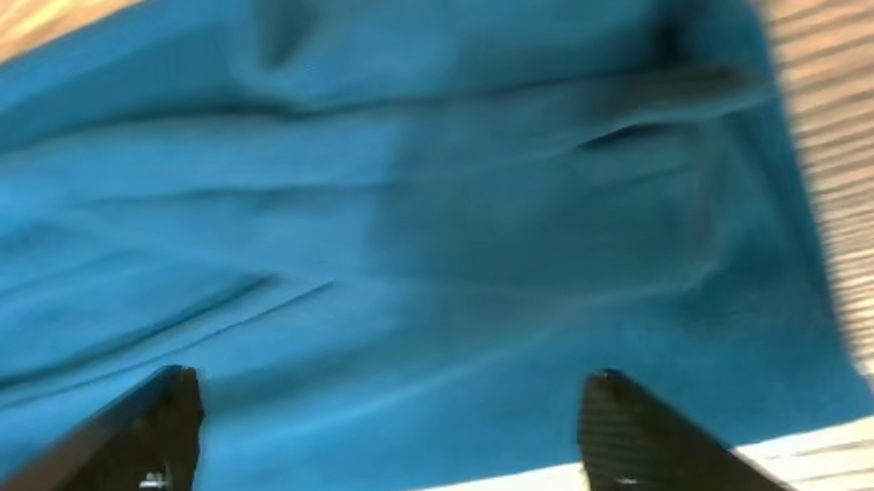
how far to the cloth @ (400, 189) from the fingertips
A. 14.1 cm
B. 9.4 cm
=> B
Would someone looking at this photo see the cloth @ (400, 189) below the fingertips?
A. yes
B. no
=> B
